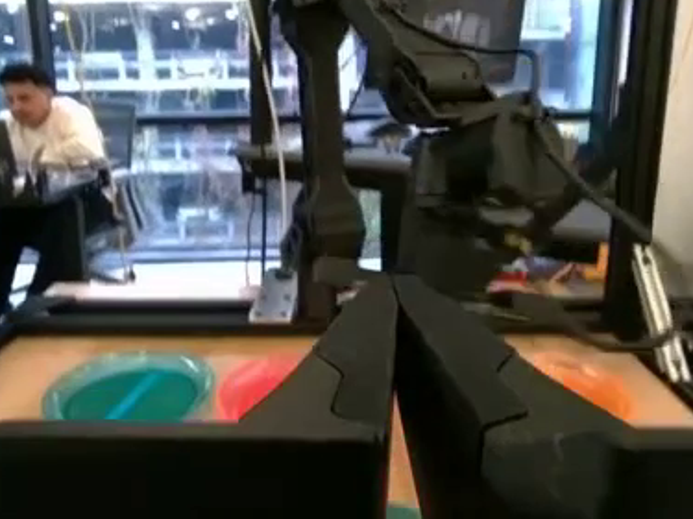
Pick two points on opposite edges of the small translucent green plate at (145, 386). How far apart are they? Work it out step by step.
Actual span ≈ 16.1 cm
Edge pixels: (50, 387), (211, 387)
Span in the image = 211 − 50 = 161 px
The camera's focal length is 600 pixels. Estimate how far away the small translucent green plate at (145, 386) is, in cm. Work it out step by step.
Distance from the camera = focal length × actual span / span in the image = 600 × 16.1 / 161 = 60.0 cm
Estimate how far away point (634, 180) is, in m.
0.677
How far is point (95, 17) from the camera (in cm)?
309.8
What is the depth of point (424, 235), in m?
0.461
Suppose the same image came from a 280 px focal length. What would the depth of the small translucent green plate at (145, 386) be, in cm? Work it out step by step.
Distance from the camera = focal length × actual span / span in the image = 280 × 16.1 / 161 = 28.0 cm
